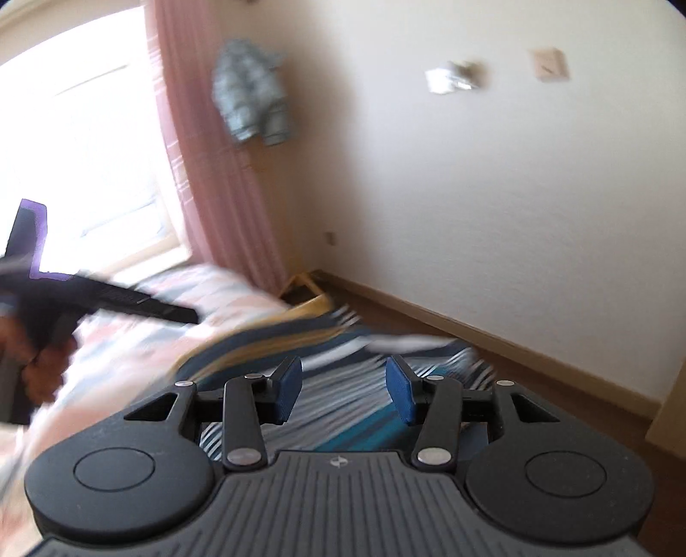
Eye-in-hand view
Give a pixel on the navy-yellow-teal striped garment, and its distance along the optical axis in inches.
326,386, 9.6 in
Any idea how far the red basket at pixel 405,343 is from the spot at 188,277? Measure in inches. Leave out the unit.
no red basket in view
